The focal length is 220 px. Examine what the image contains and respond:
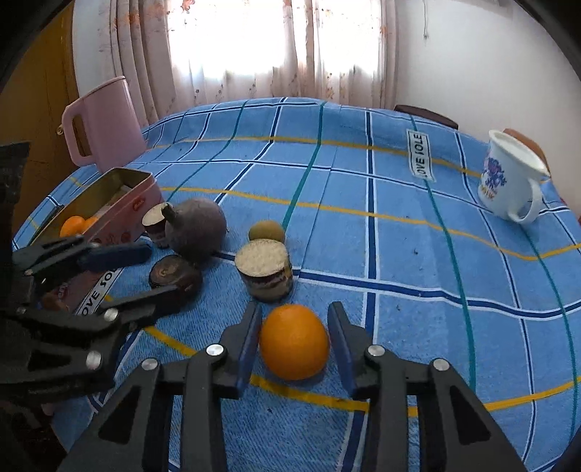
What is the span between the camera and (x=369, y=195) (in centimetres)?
21.7

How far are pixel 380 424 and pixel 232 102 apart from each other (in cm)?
49.9

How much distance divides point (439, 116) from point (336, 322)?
2218 mm

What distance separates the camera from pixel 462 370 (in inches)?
3.66

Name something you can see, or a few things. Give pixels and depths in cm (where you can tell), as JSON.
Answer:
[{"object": "white mug", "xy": [508, 182]}, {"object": "vivid orange", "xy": [294, 341], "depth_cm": 9.5}]

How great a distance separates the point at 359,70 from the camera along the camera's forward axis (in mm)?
1388

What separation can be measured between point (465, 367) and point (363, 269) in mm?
104

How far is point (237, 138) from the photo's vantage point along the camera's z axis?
346mm

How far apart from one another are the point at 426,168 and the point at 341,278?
241 millimetres

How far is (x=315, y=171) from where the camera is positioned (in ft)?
0.84

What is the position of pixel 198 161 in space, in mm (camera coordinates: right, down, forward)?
(-149, -139, 309)

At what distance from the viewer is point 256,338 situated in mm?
97

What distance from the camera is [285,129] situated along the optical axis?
32.5 cm

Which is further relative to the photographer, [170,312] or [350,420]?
[170,312]

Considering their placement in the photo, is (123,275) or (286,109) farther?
(286,109)

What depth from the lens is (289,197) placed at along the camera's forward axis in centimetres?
22.1

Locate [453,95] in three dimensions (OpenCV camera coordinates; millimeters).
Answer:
(1539, -1482, 1312)

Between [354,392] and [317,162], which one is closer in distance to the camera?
[354,392]
